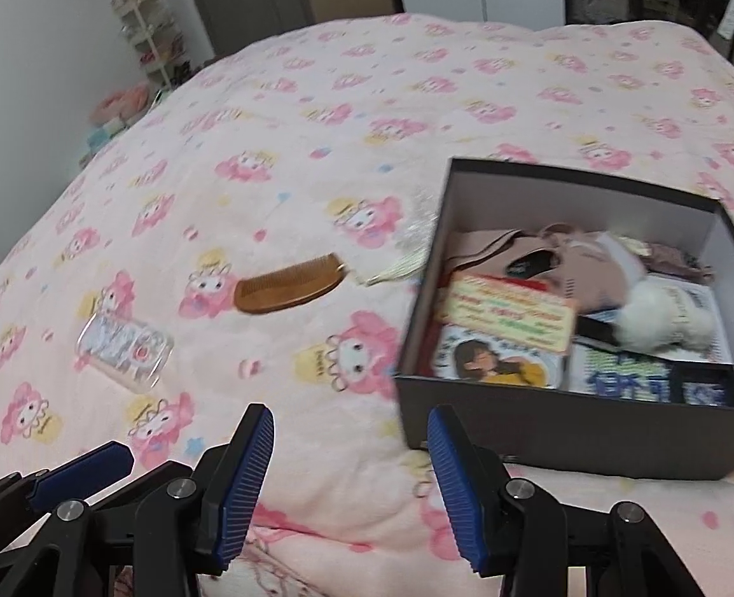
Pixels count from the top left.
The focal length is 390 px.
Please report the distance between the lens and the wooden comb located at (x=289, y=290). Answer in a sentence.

The distance between the lens and the wooden comb located at (x=289, y=290) is 40.1 centimeters.

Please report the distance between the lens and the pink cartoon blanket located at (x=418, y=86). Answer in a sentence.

The distance between the lens and the pink cartoon blanket located at (x=418, y=86) is 67.8 centimeters.

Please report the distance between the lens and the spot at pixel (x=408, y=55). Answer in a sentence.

The distance between the lens and the spot at pixel (x=408, y=55) is 79.9 centimeters.

